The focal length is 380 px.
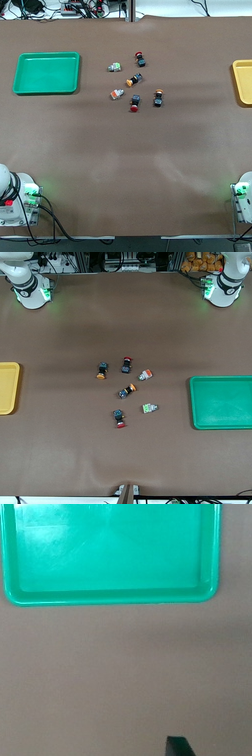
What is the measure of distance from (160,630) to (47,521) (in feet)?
0.850

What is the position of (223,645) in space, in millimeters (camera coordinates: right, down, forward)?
(162, 26, 671)

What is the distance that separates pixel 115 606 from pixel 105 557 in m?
0.081

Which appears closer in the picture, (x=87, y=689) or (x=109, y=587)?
(x=109, y=587)

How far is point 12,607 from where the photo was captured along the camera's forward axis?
0.623m

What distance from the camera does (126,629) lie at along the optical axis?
64.9cm

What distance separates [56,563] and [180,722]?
35.2cm

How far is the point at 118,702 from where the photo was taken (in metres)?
0.682

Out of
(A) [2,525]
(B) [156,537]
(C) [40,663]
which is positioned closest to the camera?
(A) [2,525]

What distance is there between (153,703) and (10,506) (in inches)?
16.10

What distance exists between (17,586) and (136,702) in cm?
28.8

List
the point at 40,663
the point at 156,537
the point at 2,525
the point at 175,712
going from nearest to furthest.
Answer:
the point at 2,525 → the point at 156,537 → the point at 40,663 → the point at 175,712

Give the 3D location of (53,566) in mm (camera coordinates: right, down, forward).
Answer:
(-117, -103, 611)

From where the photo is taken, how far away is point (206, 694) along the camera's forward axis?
2.270ft

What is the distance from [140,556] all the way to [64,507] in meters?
0.143

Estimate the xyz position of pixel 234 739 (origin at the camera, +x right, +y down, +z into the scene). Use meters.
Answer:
(0.191, 0.195, 0.719)

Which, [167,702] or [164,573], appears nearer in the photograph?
[164,573]

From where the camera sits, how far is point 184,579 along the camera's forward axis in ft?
2.082

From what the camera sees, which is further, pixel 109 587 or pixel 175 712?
pixel 175 712

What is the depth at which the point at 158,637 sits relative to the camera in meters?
0.657

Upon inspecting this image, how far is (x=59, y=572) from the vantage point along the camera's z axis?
615mm

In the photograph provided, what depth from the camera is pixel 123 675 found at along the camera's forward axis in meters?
0.670

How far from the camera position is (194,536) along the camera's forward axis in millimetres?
617
